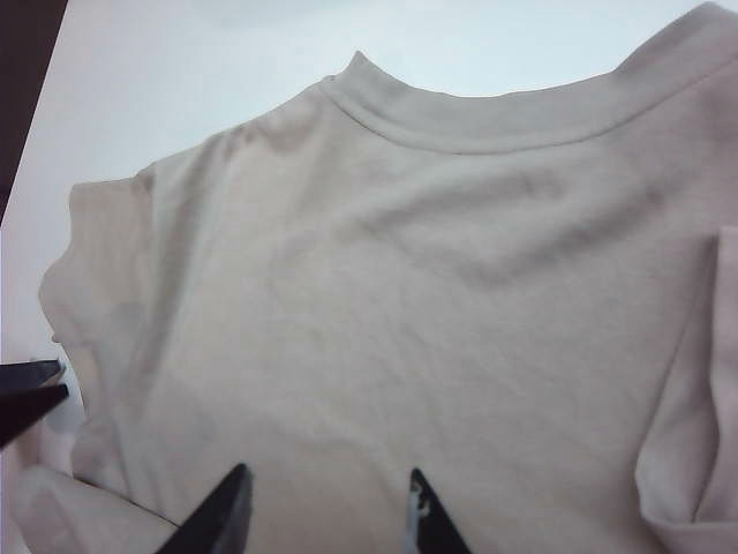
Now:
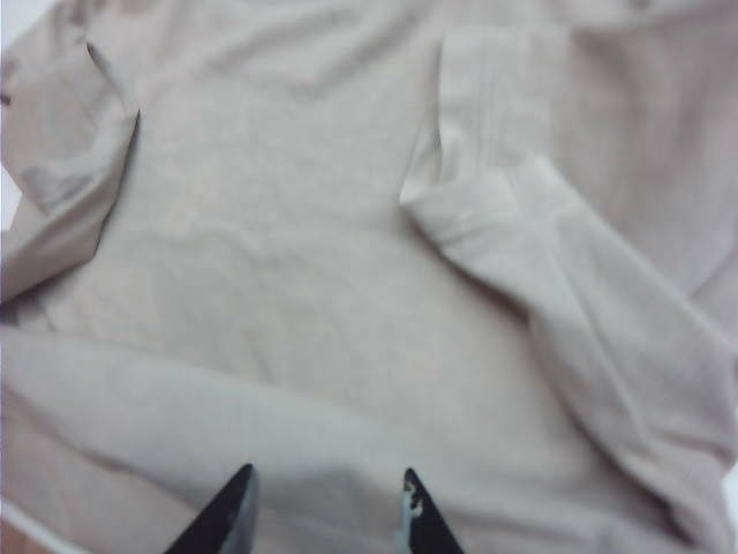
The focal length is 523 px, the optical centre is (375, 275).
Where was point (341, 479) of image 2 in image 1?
out of view
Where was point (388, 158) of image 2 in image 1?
[609, 402]
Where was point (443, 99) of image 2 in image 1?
[721, 338]
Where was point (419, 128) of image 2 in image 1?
[666, 366]
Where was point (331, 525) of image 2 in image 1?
out of view
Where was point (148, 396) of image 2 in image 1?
out of view
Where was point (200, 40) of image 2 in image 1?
[349, 193]
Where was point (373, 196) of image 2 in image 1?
[581, 455]
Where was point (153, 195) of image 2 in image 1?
[280, 371]
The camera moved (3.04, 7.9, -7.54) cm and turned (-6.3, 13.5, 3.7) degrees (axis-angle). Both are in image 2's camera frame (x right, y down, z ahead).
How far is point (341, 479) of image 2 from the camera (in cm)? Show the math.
In image 1: out of view, so can't triangulate
Depth: about 27.2 cm
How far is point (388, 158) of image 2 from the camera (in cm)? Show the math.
In image 1: (609, 402)
Lens distortion: small
Without the rotation = (609, 402) rotated by (6.3, -13.5, -3.7) degrees = (475, 325)
Shift in y = 325 - 158 = 167 px
Pixels from centre = 325 - 275 = 50 px
Depth = (focal length * move down - pixels from centre * move ahead) / shift = (523 * 7.9 - 50 * (-7.54)) / 167 = (4131.7 - (-377)) / 167 = 4508.7 / 167 = 27.0 cm
